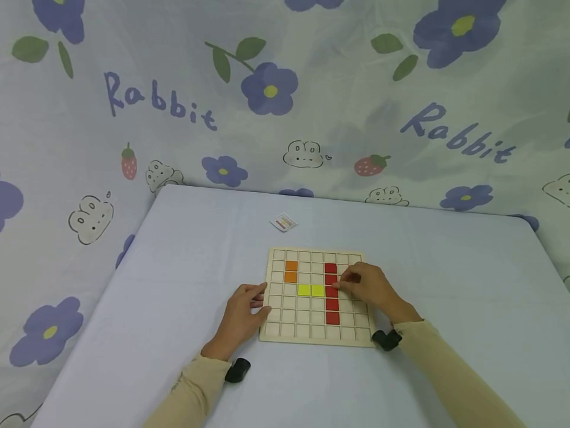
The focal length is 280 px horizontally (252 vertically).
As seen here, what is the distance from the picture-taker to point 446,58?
0.418 m

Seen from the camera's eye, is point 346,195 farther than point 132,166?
Yes

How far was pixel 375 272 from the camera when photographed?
531mm

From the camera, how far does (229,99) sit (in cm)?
53.4

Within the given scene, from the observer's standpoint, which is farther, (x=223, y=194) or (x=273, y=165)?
(x=223, y=194)

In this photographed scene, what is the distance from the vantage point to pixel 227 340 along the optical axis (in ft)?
1.441

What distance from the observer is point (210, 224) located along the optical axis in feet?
2.205

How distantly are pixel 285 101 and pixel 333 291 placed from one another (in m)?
0.434

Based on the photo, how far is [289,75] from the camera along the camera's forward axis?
1.583 feet

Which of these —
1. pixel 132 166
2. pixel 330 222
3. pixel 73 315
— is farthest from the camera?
pixel 330 222

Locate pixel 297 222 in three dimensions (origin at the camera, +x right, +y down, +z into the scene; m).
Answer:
(0.031, 0.023, 0.692)

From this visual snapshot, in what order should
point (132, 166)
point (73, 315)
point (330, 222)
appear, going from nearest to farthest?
point (73, 315)
point (132, 166)
point (330, 222)

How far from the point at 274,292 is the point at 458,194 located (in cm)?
53.3

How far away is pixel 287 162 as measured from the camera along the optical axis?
65.3 centimetres

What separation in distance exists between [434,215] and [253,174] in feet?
1.595

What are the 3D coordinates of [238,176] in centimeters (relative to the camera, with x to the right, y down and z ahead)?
(-11.8, -10.6, 71.1)

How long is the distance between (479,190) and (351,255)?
372 mm

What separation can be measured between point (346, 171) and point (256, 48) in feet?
1.118

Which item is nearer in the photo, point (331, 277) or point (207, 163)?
point (331, 277)

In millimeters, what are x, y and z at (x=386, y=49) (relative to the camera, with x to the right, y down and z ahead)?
(158, -285, 424)

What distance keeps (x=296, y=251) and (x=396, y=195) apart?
31.5cm

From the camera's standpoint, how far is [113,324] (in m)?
0.515

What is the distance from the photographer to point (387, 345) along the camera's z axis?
487 millimetres
